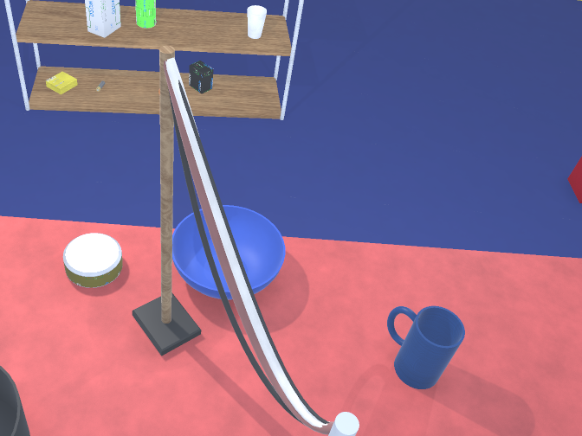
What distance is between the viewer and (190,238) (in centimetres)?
98.0

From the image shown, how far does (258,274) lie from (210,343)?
139mm

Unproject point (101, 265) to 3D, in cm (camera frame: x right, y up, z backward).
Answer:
(-27.7, -6.9, -90.9)

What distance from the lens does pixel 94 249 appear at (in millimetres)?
927

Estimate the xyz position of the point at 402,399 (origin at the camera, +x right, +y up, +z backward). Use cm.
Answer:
(15.2, -24.9, -87.1)

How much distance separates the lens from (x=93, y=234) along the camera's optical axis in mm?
947

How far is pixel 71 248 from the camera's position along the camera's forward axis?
3.023 ft

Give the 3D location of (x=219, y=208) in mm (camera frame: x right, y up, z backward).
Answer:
(-70, 10, -611)

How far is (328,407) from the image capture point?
0.846 metres

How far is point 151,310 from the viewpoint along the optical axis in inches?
35.07

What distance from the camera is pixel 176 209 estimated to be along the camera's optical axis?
6.269ft

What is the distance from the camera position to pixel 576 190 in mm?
2225

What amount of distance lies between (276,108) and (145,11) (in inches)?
22.65

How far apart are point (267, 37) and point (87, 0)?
59.6 cm

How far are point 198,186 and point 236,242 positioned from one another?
1.288ft

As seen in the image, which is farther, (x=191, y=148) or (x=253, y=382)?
(x=253, y=382)

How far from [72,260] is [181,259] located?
0.522 ft

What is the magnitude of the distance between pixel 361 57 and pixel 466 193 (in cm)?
84.1

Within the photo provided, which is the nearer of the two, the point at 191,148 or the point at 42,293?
the point at 191,148

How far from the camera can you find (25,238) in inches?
38.03
